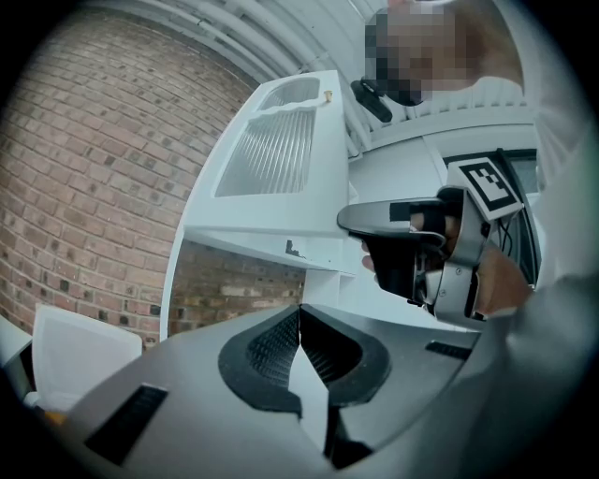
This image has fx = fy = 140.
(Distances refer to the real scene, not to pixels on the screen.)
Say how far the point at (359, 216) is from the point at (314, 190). 0.073 metres.
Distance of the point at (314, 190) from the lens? 0.181 metres.
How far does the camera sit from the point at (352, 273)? 0.924 metres.
